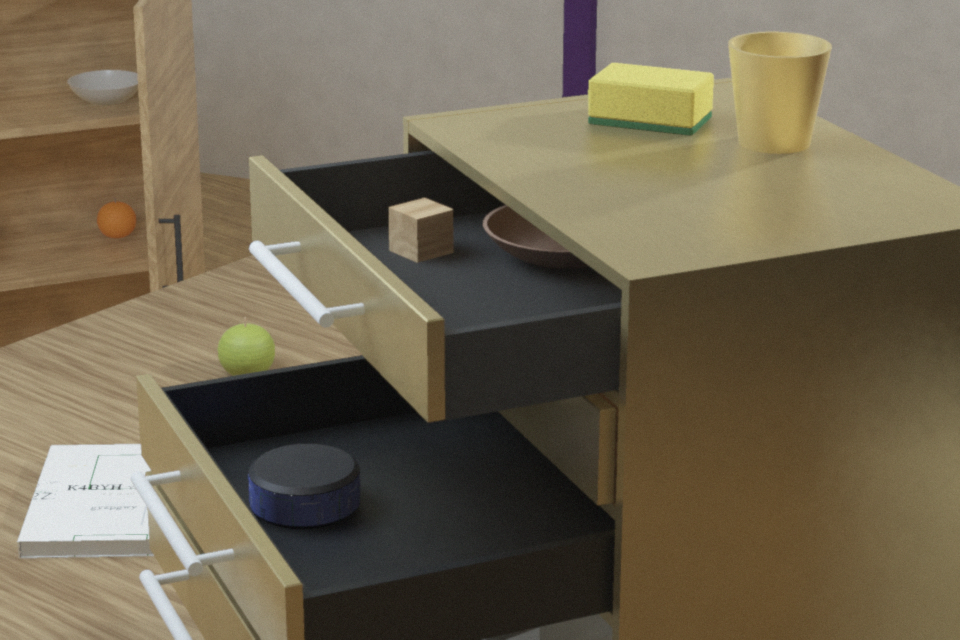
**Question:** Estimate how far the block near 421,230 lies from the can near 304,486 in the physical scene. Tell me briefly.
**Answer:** Roughly 0.22 metres in a straight line.

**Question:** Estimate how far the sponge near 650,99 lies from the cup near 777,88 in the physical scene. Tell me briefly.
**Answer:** Roughly 0.12 metres in a straight line.

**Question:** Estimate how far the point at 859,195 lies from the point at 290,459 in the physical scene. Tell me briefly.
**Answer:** Roughly 0.47 metres in a straight line.

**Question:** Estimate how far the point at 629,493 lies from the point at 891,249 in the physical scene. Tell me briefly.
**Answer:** Roughly 0.25 metres in a straight line.

